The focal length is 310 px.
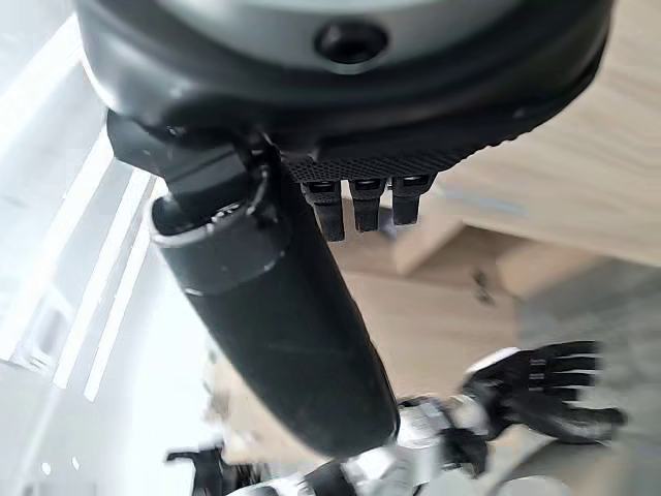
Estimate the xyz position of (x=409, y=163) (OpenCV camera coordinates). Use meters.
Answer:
(0.019, -0.023, 0.075)

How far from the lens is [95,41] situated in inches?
1.72

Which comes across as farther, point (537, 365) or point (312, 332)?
point (537, 365)

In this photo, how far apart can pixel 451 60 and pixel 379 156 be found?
23 millimetres

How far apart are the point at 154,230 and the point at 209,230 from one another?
11 mm

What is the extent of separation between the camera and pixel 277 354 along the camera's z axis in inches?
2.69

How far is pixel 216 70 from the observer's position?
0.044 meters

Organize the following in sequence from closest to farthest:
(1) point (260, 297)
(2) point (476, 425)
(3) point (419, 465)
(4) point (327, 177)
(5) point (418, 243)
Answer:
(1) point (260, 297) → (4) point (327, 177) → (3) point (419, 465) → (2) point (476, 425) → (5) point (418, 243)

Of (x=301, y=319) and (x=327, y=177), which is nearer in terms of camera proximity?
(x=301, y=319)

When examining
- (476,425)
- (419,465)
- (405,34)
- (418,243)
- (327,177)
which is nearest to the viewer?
(405,34)

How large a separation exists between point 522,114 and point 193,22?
5.2 cm

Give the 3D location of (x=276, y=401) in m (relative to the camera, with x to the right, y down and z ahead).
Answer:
(-0.013, 0.035, 0.076)

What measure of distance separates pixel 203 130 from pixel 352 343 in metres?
0.054

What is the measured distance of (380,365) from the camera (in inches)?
3.58

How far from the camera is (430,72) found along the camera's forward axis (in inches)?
1.77

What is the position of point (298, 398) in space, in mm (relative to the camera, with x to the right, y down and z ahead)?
(-8, 34, 75)

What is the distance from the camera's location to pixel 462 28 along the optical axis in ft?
0.135

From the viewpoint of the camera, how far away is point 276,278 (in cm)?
6.0

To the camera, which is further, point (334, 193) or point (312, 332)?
point (334, 193)

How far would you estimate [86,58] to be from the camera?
0.048m

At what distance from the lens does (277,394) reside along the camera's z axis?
7.5 cm

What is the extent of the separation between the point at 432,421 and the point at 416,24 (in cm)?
35.9

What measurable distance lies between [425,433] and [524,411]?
0.407ft
